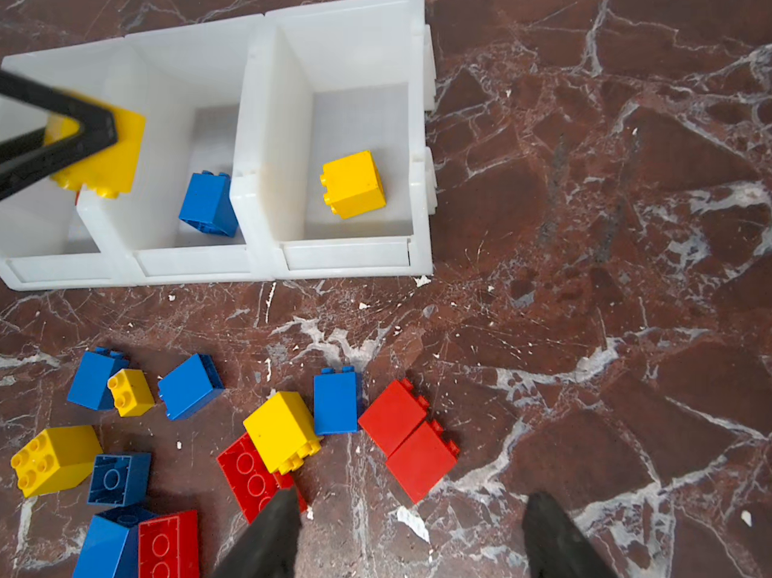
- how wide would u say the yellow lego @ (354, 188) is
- The breadth of the yellow lego @ (354, 188) is about 4.5cm.
